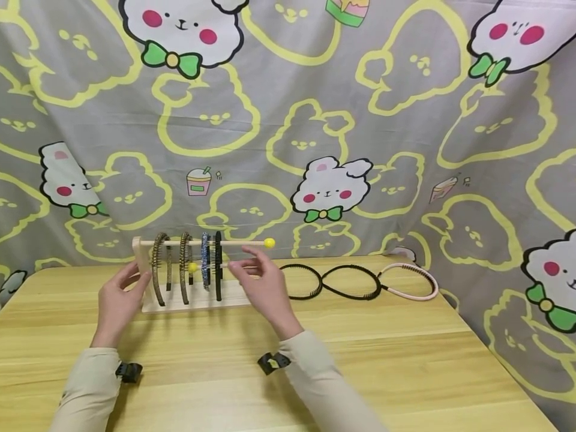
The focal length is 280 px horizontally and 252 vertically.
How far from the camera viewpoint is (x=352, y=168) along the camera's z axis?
2.241ft

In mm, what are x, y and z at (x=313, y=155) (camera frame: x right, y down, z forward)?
(57, -156, 652)

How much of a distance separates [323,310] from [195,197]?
411 millimetres

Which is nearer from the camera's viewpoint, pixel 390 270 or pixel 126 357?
pixel 126 357

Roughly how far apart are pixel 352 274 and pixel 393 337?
0.187 m

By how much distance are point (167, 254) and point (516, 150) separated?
0.714 metres

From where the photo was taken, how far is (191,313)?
58.8cm

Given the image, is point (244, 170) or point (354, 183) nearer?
point (244, 170)

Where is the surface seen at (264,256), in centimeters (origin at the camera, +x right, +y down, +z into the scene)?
(-3.9, 7.5, 46.6)

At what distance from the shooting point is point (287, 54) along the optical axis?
523 millimetres

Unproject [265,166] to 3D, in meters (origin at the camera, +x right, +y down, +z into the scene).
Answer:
(-0.053, -0.125, 0.632)

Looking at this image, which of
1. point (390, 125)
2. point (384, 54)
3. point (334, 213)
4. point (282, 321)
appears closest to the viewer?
point (282, 321)

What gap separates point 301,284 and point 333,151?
362 millimetres

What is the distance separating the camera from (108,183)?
53.5 centimetres

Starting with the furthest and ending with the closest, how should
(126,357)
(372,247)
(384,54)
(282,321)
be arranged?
(372,247) > (384,54) > (126,357) > (282,321)

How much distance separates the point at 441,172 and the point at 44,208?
0.854 m

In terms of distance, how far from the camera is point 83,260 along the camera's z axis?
656mm

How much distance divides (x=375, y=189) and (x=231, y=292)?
17.61 inches

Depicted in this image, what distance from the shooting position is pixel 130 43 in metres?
0.442

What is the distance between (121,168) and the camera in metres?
0.539

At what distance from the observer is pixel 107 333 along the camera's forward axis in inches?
16.02

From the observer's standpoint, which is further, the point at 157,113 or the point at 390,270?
the point at 390,270

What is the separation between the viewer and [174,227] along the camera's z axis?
25.81 inches
